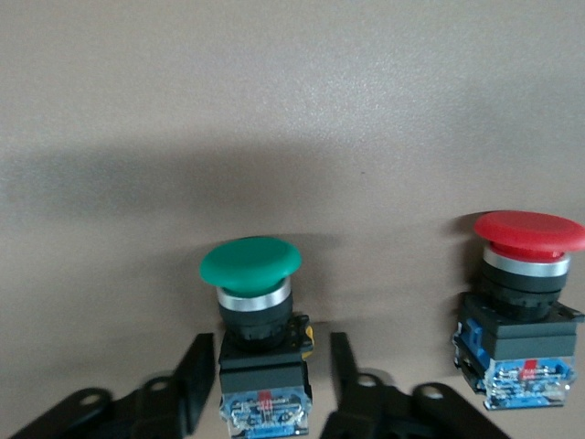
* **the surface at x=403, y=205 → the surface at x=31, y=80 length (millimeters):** 151
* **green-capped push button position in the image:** x=251, y=265
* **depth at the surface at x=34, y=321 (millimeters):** 151
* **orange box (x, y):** No orange box in view.
